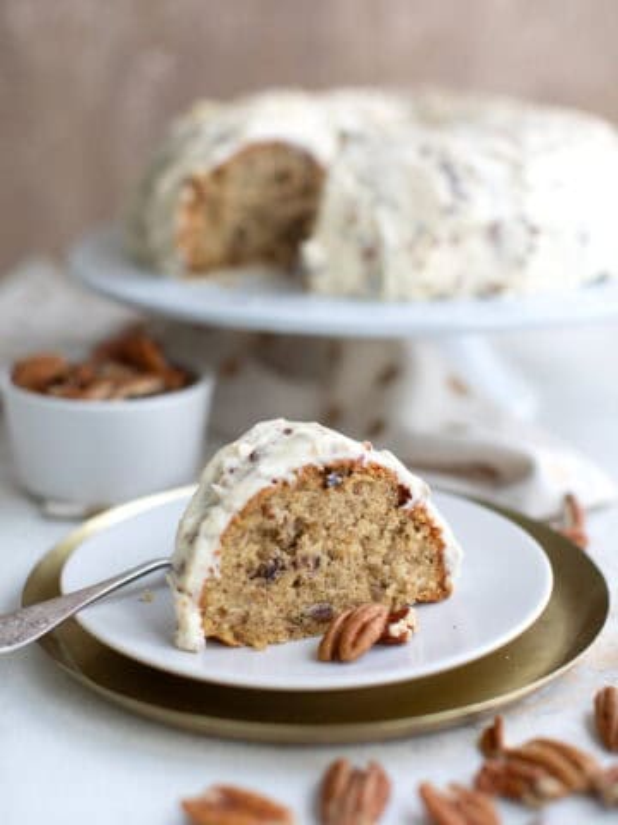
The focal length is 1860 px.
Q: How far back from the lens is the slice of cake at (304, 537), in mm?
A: Approximately 694 mm.
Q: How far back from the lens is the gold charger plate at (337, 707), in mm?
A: Approximately 647 mm.
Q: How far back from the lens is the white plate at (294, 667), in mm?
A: Approximately 657 mm.
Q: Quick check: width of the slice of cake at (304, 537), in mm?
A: About 100 mm.
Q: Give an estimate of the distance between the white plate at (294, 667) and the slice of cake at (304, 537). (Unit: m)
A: Roughly 0.057 m.
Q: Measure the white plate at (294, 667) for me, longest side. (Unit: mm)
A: About 179 mm.
